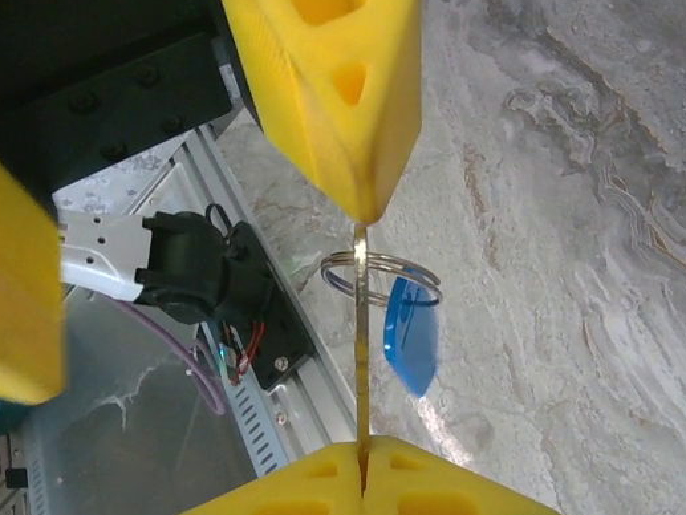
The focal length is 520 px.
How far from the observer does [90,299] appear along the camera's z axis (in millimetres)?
771

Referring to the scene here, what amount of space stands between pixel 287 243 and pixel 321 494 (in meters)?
0.50

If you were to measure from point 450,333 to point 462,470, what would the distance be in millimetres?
349

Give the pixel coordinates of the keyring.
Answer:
(381, 264)

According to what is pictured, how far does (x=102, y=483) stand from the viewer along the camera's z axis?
0.63 meters

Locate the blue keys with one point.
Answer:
(410, 336)

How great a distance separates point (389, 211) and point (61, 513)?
0.57m

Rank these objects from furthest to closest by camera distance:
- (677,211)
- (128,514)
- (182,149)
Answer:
(182,149)
(128,514)
(677,211)

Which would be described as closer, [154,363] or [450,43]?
[450,43]

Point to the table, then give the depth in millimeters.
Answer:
[620, 150], 381 millimeters

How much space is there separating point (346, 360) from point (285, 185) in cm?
22.5

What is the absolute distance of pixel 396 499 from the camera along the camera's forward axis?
6.9 cm

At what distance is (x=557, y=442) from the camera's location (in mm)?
345

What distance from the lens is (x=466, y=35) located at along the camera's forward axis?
0.50 metres

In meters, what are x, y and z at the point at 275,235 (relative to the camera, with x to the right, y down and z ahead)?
(-0.075, -0.024, 0.578)

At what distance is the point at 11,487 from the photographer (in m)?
0.72

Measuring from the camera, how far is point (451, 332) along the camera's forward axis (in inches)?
16.41

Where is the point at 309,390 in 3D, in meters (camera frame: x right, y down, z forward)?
(-0.031, 0.126, 0.486)

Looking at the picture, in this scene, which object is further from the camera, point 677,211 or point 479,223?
point 479,223

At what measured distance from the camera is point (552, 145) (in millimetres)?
415
